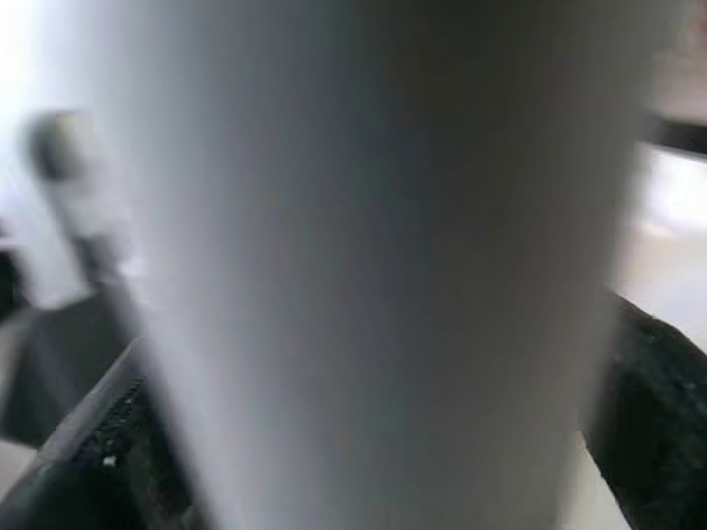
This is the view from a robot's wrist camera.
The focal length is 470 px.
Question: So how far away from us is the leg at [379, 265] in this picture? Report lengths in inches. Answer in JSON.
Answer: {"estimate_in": 1.8}

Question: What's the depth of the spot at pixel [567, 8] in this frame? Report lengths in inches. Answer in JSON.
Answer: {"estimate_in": 1.4}

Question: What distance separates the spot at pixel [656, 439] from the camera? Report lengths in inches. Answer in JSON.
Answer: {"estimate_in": 2.4}

